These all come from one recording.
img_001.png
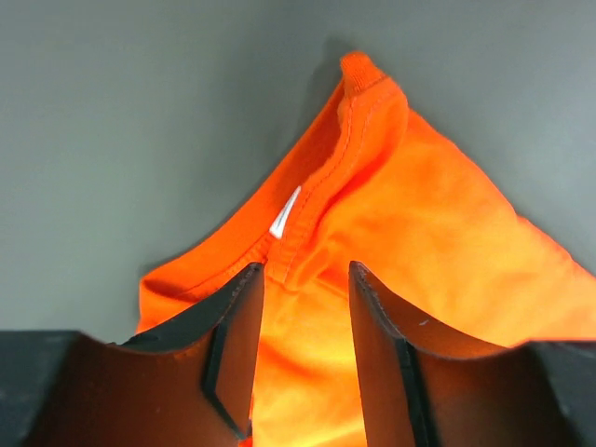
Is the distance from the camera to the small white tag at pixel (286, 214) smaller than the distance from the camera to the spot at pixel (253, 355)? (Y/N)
N

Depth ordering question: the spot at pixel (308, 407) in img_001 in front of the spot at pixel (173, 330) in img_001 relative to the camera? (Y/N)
N

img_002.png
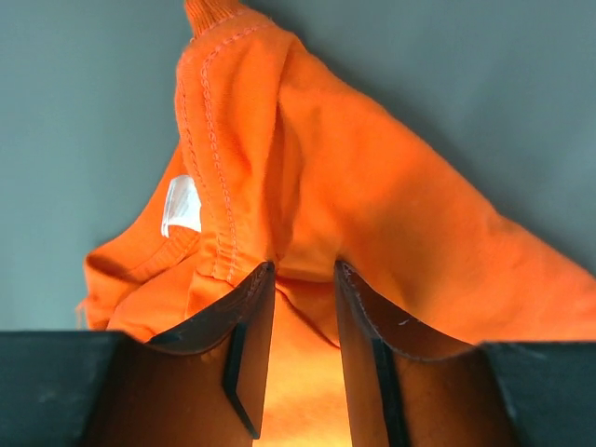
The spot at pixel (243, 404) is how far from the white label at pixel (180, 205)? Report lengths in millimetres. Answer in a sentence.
The spot at pixel (243, 404) lies at a distance from the white label at pixel (180, 205) of about 108 mm.

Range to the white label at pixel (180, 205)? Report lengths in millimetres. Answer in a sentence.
The distance between the lens and the white label at pixel (180, 205) is 163 mm.

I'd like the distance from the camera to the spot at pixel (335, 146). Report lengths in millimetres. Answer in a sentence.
From where the picture was taken, the spot at pixel (335, 146) is about 134 mm away.

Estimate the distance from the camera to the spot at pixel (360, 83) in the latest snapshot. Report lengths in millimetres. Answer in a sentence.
The spot at pixel (360, 83) in the latest snapshot sits 123 mm from the camera.

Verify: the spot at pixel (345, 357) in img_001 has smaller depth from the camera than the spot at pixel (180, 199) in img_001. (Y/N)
N

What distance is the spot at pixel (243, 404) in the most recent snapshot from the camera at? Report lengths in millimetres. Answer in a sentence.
The depth of the spot at pixel (243, 404) in the most recent snapshot is 75 mm.

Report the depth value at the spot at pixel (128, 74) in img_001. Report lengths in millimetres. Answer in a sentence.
The distance from the camera to the spot at pixel (128, 74) in img_001 is 164 mm.

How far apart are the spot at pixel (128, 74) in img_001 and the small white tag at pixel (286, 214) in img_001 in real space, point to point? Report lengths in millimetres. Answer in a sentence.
The distance separating the spot at pixel (128, 74) in img_001 and the small white tag at pixel (286, 214) in img_001 is roughly 96 mm.

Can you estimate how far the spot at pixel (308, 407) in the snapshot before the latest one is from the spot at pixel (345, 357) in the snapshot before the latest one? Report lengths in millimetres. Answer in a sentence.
distance from the spot at pixel (345, 357) in the snapshot before the latest one to the spot at pixel (308, 407) in the snapshot before the latest one is roughly 36 mm

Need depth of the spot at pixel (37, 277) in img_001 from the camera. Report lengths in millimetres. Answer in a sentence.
Looking through the camera, the spot at pixel (37, 277) in img_001 is about 191 mm away.

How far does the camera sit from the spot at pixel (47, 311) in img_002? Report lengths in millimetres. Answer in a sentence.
The spot at pixel (47, 311) in img_002 has a depth from the camera of 243 mm.

